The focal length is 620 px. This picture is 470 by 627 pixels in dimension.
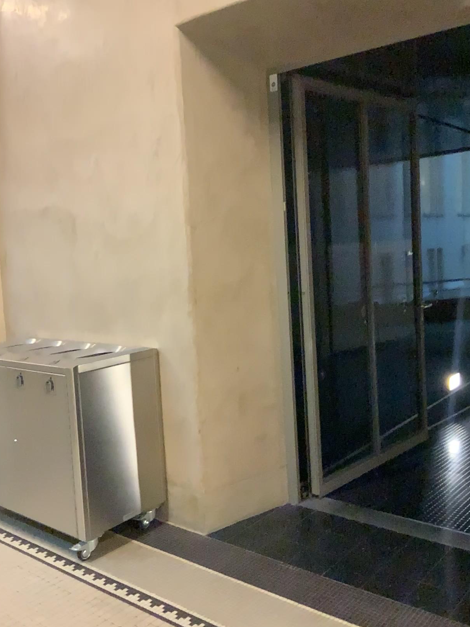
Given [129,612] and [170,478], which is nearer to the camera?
[129,612]

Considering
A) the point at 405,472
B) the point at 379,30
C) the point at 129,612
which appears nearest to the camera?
the point at 129,612

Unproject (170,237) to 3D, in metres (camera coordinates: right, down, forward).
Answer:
(-0.34, -0.41, 3.30)

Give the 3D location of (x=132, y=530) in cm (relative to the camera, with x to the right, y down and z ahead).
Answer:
(-56, 119, 344)

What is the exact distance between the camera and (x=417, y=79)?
433cm

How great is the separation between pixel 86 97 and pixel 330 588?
2.95 metres

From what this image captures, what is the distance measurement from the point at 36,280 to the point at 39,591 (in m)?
2.02

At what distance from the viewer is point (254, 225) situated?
3.51 metres

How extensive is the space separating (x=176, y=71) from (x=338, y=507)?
8.30 ft

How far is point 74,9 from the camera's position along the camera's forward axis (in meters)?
3.60

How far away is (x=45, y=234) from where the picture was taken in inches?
160

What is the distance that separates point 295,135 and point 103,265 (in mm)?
1368

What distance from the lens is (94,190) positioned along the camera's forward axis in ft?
12.1

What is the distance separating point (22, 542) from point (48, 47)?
9.51 ft

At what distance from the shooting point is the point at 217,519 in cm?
348

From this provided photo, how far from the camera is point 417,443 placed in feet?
15.1

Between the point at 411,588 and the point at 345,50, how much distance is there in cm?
262

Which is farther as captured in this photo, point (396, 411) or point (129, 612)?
point (396, 411)

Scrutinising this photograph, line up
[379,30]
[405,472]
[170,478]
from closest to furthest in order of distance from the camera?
[379,30] < [170,478] < [405,472]

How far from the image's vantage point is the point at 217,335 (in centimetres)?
339

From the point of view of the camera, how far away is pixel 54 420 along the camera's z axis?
3.35 meters

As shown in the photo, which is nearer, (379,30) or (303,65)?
(379,30)

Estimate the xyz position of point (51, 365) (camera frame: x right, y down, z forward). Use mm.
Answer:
(-940, 262, 3197)
